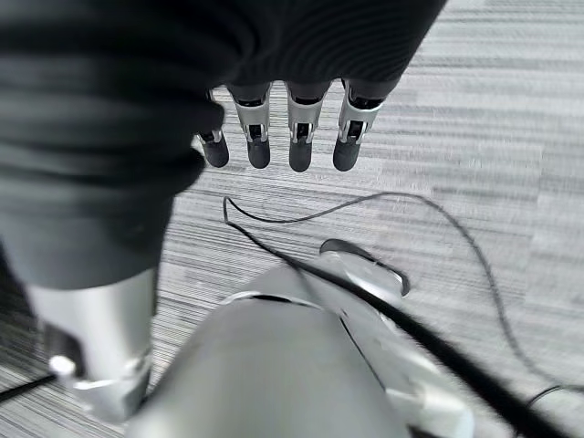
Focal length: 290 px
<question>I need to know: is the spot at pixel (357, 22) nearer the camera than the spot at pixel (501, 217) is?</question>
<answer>yep</answer>
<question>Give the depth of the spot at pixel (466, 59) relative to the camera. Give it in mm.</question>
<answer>573 mm</answer>
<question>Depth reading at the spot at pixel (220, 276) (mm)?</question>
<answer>699 mm</answer>
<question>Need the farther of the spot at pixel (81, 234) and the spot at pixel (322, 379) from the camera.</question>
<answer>the spot at pixel (322, 379)</answer>
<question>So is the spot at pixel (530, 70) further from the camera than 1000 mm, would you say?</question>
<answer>nope</answer>
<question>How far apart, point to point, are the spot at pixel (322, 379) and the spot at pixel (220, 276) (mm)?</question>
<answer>596 mm</answer>
